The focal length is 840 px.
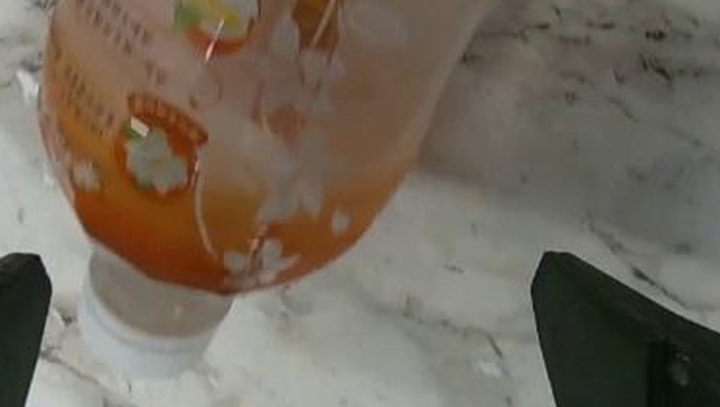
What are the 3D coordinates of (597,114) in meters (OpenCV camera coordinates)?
(0.044, -0.017, 0.156)

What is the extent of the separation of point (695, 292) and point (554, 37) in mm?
58

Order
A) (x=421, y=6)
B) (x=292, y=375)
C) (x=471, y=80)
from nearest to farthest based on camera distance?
(x=421, y=6) < (x=471, y=80) < (x=292, y=375)

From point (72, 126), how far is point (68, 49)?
11 millimetres

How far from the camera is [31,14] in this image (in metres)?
0.198

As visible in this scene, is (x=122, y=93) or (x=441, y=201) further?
(x=441, y=201)

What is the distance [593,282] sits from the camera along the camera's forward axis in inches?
4.97

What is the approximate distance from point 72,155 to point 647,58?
0.098m

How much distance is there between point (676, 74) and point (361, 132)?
0.213 feet

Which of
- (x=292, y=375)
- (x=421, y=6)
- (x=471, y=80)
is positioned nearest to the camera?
(x=421, y=6)

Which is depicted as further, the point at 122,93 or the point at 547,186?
the point at 547,186

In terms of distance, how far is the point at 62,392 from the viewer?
27.0 cm

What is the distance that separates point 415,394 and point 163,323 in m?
0.074

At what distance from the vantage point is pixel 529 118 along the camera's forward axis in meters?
0.162

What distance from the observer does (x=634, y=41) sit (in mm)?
147

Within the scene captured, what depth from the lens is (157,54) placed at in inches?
4.19

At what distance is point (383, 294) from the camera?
7.76 inches

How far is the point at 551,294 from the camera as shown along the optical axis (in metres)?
0.143

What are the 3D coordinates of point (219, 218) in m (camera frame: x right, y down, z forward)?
(-0.020, 0.002, 0.118)

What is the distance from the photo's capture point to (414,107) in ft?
0.385

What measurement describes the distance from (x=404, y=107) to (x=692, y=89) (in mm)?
61

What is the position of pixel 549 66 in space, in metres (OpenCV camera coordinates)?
(0.035, -0.025, 0.155)

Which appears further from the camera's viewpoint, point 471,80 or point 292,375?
point 292,375
